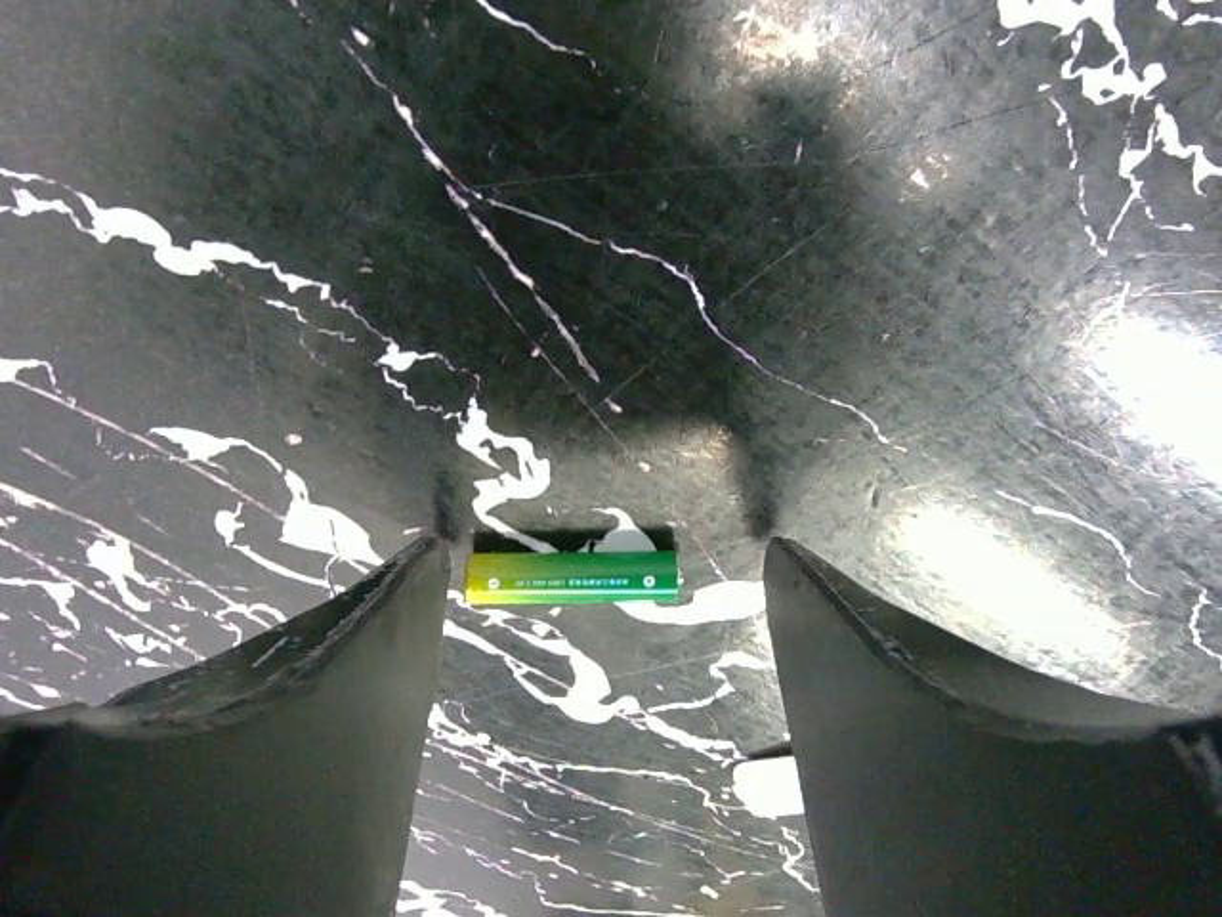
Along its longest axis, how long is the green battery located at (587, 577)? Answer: Looks like 1.7 inches.
